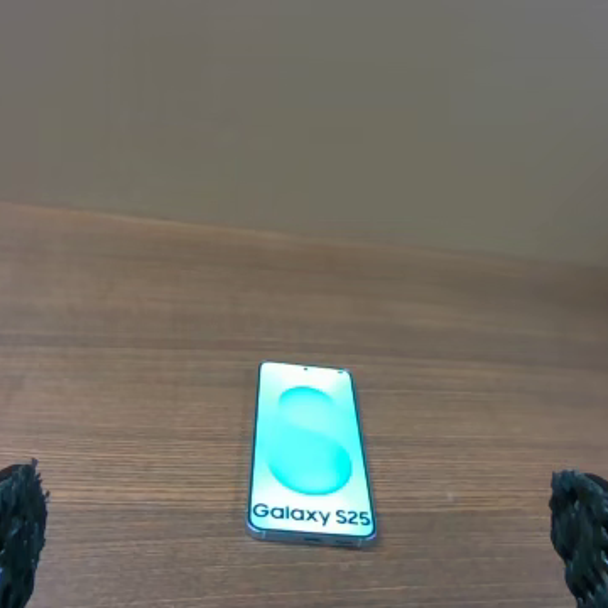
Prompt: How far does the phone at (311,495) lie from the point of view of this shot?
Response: Roughly 12.1 in.

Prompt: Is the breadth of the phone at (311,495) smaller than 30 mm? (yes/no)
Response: no

